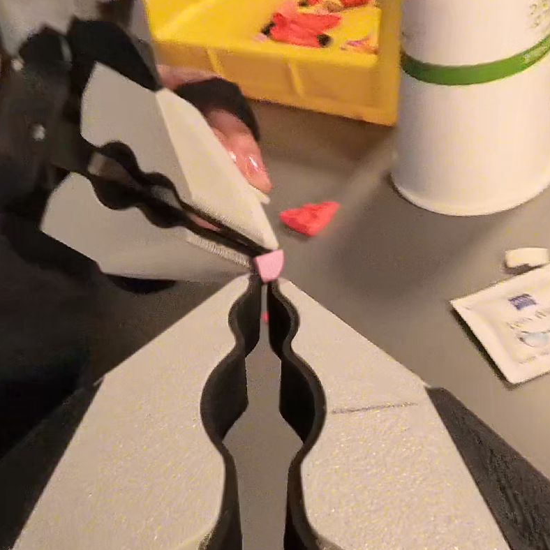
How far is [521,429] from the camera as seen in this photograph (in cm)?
21.4

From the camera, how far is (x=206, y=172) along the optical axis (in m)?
0.162

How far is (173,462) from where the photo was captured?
3.13 inches

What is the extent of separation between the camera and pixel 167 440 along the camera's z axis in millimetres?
83

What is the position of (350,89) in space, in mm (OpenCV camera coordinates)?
(45, -109, 355)

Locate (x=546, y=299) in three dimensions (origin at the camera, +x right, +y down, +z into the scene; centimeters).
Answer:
(12.0, 1.2, 25.2)

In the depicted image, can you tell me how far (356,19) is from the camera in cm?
49.1

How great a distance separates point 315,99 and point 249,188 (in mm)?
254

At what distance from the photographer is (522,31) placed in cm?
25.0

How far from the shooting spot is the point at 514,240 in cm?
28.4

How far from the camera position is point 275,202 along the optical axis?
0.351m

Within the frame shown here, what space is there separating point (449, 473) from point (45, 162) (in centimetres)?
18.8

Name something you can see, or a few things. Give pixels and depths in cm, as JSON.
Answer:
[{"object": "wipe sachet", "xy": [539, 323], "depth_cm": 24.4}, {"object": "white cup", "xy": [477, 98], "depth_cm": 26.6}]
